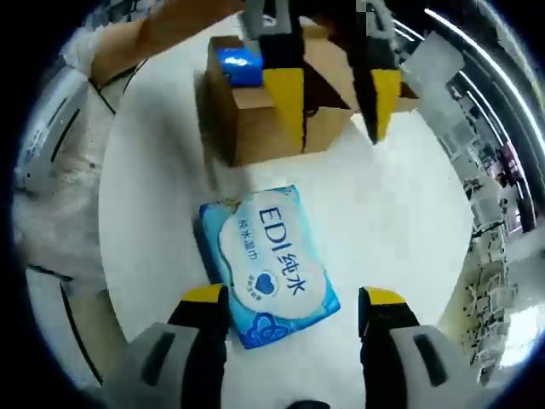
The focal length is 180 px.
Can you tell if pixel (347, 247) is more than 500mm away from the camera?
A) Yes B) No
B)
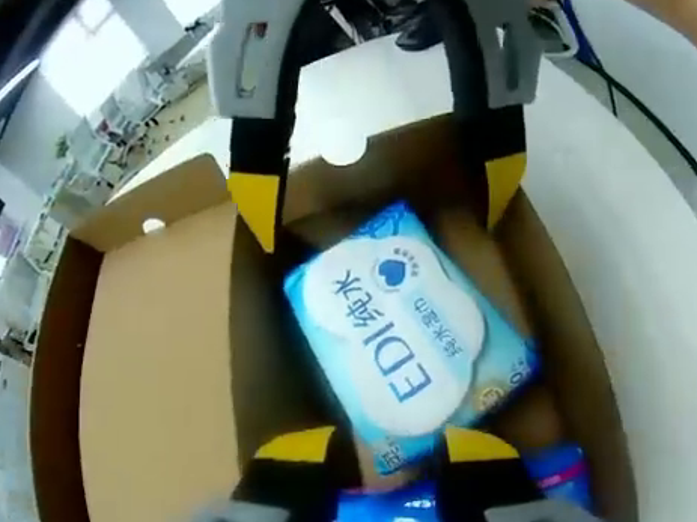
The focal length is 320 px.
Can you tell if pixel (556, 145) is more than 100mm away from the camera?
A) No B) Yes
B)
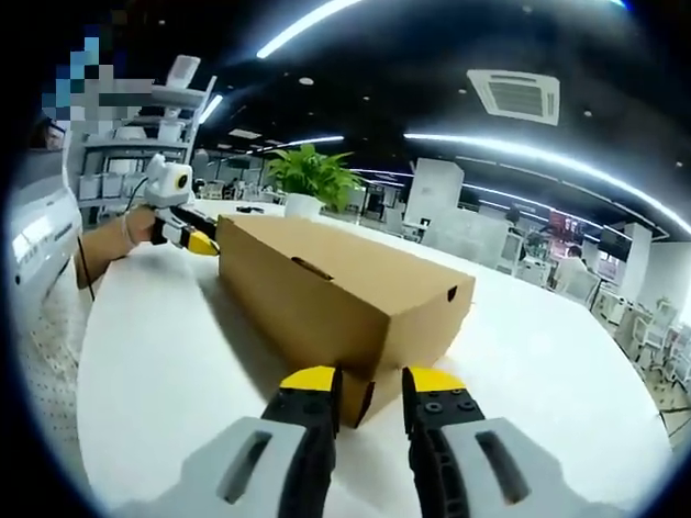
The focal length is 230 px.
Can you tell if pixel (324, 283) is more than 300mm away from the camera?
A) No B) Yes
A)
